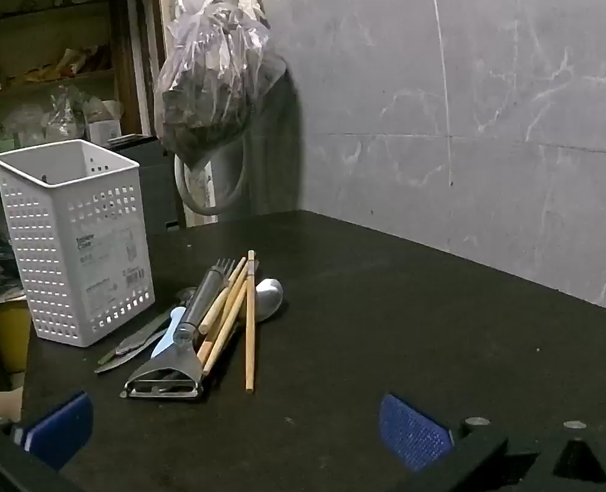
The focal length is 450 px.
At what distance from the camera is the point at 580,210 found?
374 mm

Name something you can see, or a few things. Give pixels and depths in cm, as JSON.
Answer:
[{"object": "white perforated utensil holder", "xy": [76, 241], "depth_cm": 32.3}, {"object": "spoon", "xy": [270, 296], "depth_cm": 38.8}, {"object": "plastic bag", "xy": [213, 90], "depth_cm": 68.2}, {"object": "metal peeler", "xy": [164, 380], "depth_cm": 27.3}, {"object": "black table", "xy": [412, 320], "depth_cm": 37.0}]

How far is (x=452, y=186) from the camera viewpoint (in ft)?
1.707

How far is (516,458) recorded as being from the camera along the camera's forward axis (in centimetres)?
7.6

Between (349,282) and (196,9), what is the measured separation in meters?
0.702

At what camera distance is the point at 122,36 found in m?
1.855

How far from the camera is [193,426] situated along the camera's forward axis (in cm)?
24.2

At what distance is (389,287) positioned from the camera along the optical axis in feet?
1.460

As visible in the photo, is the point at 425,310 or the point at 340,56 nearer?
the point at 425,310

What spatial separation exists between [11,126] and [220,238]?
170.3 cm

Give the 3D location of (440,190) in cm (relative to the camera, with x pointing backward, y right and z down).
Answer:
(-54.1, 17.1, -7.0)

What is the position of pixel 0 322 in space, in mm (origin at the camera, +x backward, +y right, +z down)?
(-1483, -1199, 289)

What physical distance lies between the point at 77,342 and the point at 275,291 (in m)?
0.177

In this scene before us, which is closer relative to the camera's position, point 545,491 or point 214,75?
point 545,491

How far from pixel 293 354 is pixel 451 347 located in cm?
12.0

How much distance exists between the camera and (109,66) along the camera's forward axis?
1908 millimetres

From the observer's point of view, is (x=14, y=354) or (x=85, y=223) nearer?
(x=85, y=223)

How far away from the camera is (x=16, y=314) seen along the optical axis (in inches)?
59.81
